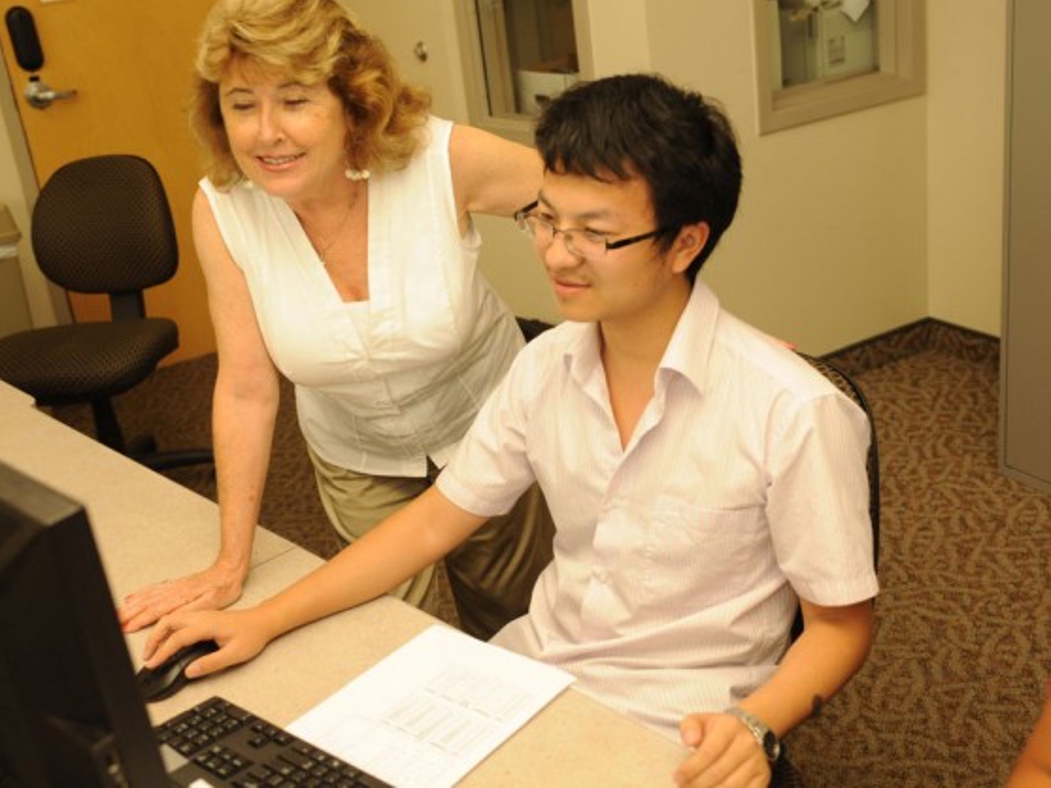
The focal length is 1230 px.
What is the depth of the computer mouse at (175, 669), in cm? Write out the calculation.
Edges: (139, 687), (217, 649)
True span ≈ 9.8 cm
Span in the image = √((217 - 139)² + (687 - 649)²) = 87 px
Distance = focal length · true span / span in the image = 1230 · 9.8 / 87 = 138.6 cm
